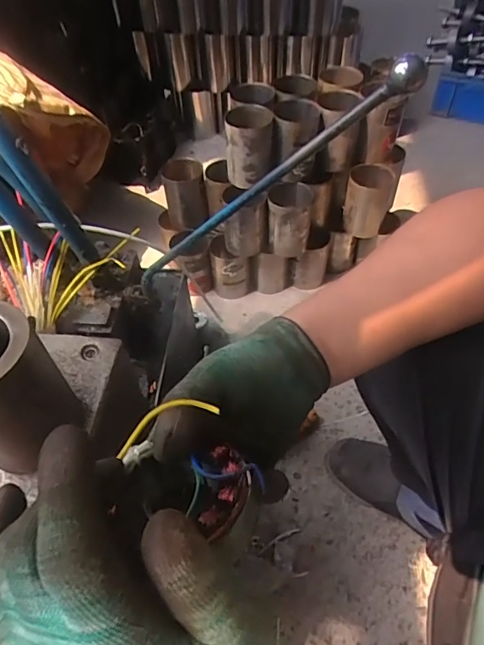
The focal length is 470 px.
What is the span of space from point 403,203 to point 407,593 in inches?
37.67

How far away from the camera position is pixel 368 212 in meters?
1.013

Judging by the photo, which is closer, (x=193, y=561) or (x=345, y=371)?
(x=193, y=561)

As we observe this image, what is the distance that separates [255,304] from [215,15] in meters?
0.899

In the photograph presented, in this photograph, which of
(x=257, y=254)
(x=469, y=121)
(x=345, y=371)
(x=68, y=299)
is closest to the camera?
(x=345, y=371)

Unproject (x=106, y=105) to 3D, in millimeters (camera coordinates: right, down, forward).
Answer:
(-389, -622, 1351)

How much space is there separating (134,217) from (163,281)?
0.600 meters

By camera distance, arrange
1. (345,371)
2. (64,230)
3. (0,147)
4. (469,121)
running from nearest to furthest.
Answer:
(345,371)
(0,147)
(64,230)
(469,121)

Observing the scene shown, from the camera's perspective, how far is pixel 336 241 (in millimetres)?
1095

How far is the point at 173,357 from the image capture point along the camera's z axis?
0.956 metres

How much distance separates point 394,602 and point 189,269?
0.748 m

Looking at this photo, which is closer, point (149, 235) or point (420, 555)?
point (420, 555)

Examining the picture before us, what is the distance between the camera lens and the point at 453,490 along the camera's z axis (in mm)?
460

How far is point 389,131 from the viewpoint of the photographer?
3.045ft

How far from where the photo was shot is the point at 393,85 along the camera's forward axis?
0.365 metres

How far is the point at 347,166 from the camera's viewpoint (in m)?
1.001

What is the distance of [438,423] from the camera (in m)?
0.472

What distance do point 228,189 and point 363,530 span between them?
26.92 inches

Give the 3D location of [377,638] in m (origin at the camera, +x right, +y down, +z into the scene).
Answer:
(0.201, 0.469, 0.698)

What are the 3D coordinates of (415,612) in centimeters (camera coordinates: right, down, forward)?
(26.4, 44.1, 71.7)

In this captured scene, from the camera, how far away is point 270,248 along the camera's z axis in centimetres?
102.5

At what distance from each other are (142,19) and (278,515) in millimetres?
1418

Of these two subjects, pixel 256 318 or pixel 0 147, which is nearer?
pixel 0 147
